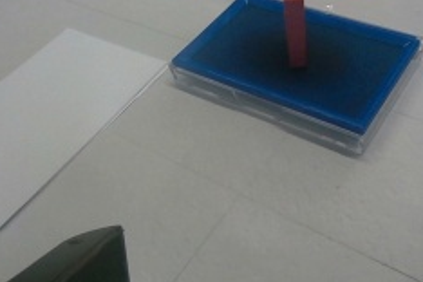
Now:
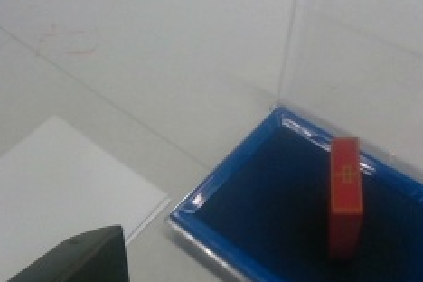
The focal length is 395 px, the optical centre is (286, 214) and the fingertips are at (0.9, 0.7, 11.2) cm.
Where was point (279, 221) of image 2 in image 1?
[253, 54]
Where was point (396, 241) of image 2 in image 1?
[336, 54]
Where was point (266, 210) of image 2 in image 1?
[243, 50]
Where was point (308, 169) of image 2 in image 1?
[269, 23]
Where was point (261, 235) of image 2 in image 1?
[241, 63]
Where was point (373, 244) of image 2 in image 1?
[320, 58]
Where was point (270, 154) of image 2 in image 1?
[241, 20]
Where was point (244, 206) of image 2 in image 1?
[227, 50]
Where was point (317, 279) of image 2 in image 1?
[283, 79]
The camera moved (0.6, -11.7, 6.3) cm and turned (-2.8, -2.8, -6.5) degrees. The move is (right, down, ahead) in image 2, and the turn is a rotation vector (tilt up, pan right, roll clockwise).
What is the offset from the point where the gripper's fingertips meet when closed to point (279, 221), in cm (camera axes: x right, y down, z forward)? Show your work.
Same point in image 1: (253, 54)
Lens distortion: small
Corrected for the turn = (253, 54) rotated by (2.8, 2.8, 6.5) degrees = (292, 30)
Parallax in y = 30 - 221 = -191 px
Pixels from centre = 30 - 214 = -184 px
Depth = (focal length * move down - pixels from centre * move ahead) / parallax = (395 * (-11.7) - (-184) * 6.3) / (-191) = (-4621.5 - (-1159.2)) / (-191) = -3462.3 / (-191) = 18.1 cm
Right of the camera = (x - centre x) * depth / focal length = (279 - 286) * 18.1 / 395 = -0.3 cm
Down from the camera = (y - centre y) * depth / focal length = (221 - 214) * 18.1 / 395 = 0.3 cm
From the fingertips = (right, down, depth) - fingertips = (-0.3, 0.3, 18.1) - (0.9, 0.7, 11.2) = (-1.2, -0.4, 6.9) cm
Is that point where the fingertips would close? no
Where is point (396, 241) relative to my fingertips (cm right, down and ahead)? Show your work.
Same point in image 1: (336, 54)
Lens distortion: small
Corrected for the turn = (336, 54) rotated by (2.8, 2.8, 6.5) degrees = (376, 38)
Parallax in y = 38 - 241 = -203 px
Pixels from centre = 38 - 214 = -176 px
Depth = (focal length * move down - pixels from centre * move ahead) / parallax = (395 * (-11.7) - (-176) * 6.3) / (-203) = (-4621.5 - (-1108.8)) / (-203) = -3512.7 / (-203) = 17.3 cm
Right of the camera = (x - centre x) * depth / focal length = (396 - 286) * 17.3 / 395 = 4.8 cm
Down from the camera = (y - centre y) * depth / focal length = (241 - 214) * 17.3 / 395 = 1.2 cm
From the fingertips = (right, down, depth) - fingertips = (4.8, 1.2, 17.3) - (0.9, 0.7, 11.2) = (3.9, 0.5, 6.1) cm
Is that point where the fingertips would close? no
